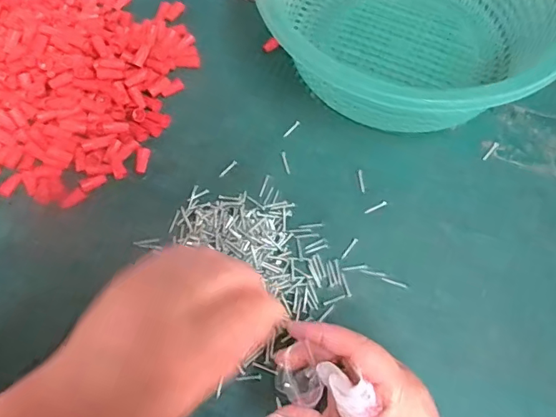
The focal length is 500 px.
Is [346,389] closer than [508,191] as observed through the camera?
Yes

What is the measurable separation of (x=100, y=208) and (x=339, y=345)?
0.24m

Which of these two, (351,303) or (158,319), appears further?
(351,303)

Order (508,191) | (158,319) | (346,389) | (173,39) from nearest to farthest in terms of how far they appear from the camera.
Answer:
1. (158,319)
2. (346,389)
3. (508,191)
4. (173,39)

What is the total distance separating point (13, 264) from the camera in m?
0.42

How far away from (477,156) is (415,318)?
0.16 meters

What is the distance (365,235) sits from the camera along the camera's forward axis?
413 mm

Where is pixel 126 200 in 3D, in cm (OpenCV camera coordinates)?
(-13.0, -0.9, 42.9)

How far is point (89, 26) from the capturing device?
1.544 ft

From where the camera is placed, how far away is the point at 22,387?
0.876 feet

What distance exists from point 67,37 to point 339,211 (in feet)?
0.99

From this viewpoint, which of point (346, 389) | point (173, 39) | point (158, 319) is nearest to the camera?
point (158, 319)

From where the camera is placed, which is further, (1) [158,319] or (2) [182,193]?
(2) [182,193]

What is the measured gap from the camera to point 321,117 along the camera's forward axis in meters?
0.46

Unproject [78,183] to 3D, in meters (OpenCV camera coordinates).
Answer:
(-0.174, -0.023, 0.435)

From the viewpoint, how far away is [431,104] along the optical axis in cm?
45.7

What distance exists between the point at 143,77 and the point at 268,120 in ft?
0.41

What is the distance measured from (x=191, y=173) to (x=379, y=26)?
0.824ft

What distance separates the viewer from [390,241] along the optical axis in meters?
0.41

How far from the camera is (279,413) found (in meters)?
0.29

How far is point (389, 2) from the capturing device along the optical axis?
0.52m

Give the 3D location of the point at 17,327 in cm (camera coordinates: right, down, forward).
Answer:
(-20.0, 9.0, 39.6)

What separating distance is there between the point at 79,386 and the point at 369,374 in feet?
0.50
